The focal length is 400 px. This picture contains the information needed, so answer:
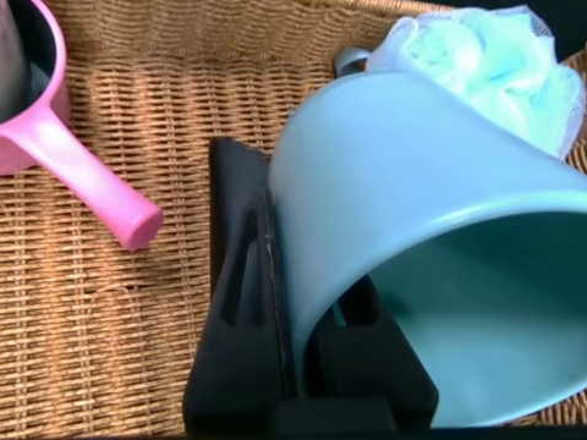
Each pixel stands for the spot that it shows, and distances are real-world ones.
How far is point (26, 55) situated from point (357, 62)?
0.692ft

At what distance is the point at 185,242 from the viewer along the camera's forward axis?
22.7 cm

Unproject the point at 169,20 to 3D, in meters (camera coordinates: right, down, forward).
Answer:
(-0.072, -0.116, 0.221)

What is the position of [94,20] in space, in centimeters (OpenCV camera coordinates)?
(-11.0, -11.2, 20.7)

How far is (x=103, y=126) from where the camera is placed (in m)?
0.22

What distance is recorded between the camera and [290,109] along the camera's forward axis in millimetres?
280

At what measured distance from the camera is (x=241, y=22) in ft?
0.78

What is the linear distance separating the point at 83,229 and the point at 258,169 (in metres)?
0.10

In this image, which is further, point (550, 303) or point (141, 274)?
point (141, 274)

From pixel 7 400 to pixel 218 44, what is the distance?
230mm

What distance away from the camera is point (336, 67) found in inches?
11.52

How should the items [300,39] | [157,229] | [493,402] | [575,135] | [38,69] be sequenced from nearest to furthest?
[493,402]
[157,229]
[38,69]
[575,135]
[300,39]

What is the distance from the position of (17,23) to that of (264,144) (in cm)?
15.1

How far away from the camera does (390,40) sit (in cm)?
22.0

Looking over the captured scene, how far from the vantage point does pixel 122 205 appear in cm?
15.0

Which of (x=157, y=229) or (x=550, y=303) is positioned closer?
(x=550, y=303)

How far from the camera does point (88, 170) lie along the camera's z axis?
15.4cm

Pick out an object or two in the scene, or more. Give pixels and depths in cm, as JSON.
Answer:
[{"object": "pink mug", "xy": [50, 132], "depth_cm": 15.4}]
